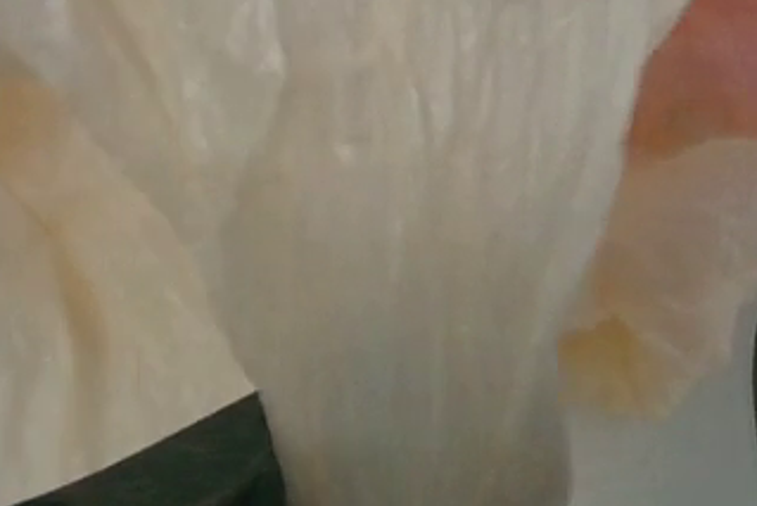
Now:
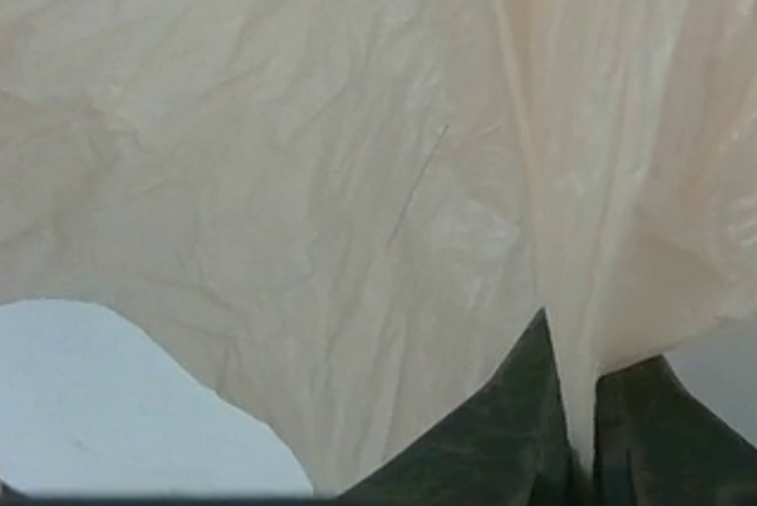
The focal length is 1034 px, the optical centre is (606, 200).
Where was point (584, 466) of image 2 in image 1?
on the gripper
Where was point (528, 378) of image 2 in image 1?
on the gripper
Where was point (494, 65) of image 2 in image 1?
hidden
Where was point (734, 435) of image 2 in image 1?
on the gripper
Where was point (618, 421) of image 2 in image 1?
on the gripper
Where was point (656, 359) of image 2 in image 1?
on the gripper
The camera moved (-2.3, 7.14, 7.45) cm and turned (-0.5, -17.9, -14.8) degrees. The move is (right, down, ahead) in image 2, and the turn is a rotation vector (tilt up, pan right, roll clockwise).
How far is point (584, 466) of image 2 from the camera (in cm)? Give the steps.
Match in image 1: it moves with the camera, so can't triangulate
Depth by eye ≈ 9.1 cm
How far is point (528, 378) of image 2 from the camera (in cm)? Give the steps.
Match in image 1: it moves with the camera, so can't triangulate
Depth by eye ≈ 10.9 cm
